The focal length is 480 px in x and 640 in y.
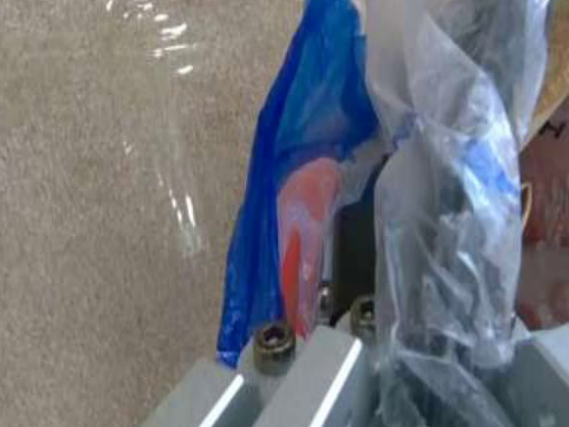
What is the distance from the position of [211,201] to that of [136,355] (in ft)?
0.326

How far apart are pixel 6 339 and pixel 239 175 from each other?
176 mm

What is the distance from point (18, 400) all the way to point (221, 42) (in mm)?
237

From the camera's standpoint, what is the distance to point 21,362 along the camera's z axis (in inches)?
13.31

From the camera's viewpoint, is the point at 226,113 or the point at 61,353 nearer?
the point at 61,353

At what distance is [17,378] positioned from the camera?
0.337 meters

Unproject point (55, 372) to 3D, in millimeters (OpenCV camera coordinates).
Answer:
(-149, 79, 343)

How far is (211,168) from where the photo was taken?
0.390 m

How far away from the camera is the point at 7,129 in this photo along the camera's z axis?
352mm

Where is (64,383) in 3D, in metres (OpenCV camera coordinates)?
(-0.144, 0.084, 0.344)

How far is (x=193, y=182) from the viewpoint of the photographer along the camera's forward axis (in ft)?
1.258

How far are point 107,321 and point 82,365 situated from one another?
0.084 ft

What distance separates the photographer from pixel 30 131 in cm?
35.5

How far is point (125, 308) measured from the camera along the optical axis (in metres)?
0.360

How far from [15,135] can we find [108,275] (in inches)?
3.68

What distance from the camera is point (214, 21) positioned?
403 millimetres

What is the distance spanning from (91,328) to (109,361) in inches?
0.83

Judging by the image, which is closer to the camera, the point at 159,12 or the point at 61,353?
the point at 61,353

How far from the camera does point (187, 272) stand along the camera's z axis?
1.243 ft

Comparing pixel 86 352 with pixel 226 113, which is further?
pixel 226 113

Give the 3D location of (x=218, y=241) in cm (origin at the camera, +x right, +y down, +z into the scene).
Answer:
(-4.9, 1.6, 38.3)
